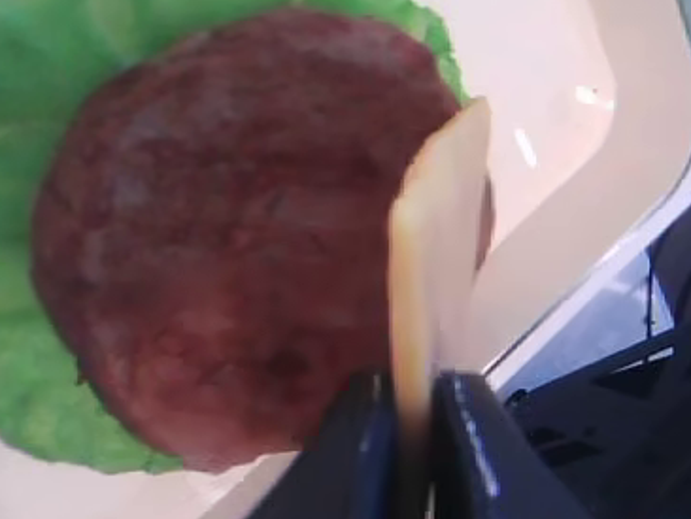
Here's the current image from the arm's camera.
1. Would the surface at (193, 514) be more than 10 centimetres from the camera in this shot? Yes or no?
Yes.
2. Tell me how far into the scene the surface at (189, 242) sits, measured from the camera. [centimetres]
Around 16.3 centimetres.
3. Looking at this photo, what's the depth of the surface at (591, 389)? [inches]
Around 20.2 inches.
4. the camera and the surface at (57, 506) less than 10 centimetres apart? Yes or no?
No.
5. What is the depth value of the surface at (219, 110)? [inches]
Around 6.2 inches.
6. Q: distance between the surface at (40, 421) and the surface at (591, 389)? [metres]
Around 0.383 metres.
